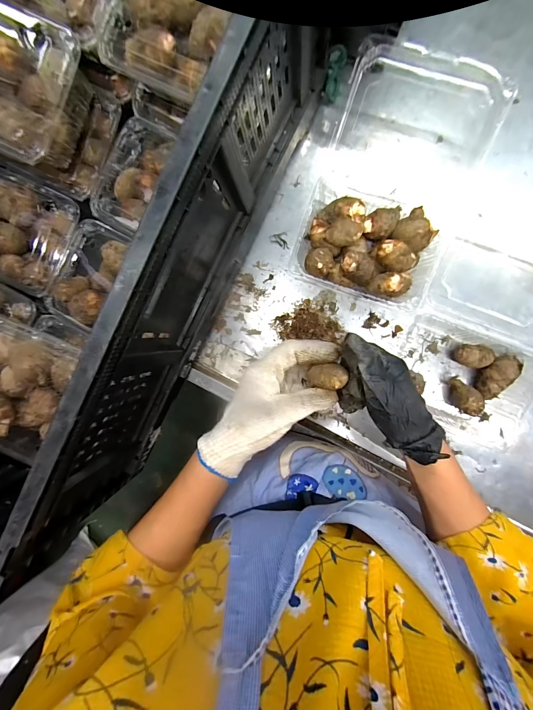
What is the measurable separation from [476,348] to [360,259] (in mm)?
196

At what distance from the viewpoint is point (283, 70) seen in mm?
295

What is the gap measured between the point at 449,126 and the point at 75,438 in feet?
1.79

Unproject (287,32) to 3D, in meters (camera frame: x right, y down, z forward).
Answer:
(0.019, -0.286, 0.268)

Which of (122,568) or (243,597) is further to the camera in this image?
(122,568)

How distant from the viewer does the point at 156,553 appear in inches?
11.11

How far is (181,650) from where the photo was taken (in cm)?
17.0

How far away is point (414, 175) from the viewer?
41.2 cm

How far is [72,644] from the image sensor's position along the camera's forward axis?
0.715 ft

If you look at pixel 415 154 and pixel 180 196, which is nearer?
pixel 180 196

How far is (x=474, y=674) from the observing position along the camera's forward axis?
165 mm

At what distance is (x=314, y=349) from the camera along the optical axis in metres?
0.28

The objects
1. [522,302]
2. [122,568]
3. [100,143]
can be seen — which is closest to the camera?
[122,568]

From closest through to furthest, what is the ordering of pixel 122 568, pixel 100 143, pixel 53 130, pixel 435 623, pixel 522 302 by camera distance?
pixel 435 623
pixel 122 568
pixel 53 130
pixel 100 143
pixel 522 302

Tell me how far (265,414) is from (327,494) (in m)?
0.13

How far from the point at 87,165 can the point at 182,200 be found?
0.27m

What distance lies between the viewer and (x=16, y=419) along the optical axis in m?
0.34

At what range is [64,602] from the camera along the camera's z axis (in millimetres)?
276

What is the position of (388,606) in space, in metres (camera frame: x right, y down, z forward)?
(0.074, 0.153, 0.184)

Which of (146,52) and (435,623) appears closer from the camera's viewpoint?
(435,623)

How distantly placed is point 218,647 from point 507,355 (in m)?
0.44

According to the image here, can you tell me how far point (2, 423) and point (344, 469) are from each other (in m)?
0.37

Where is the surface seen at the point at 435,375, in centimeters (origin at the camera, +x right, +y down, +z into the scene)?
(23.9, 3.0, 42.8)
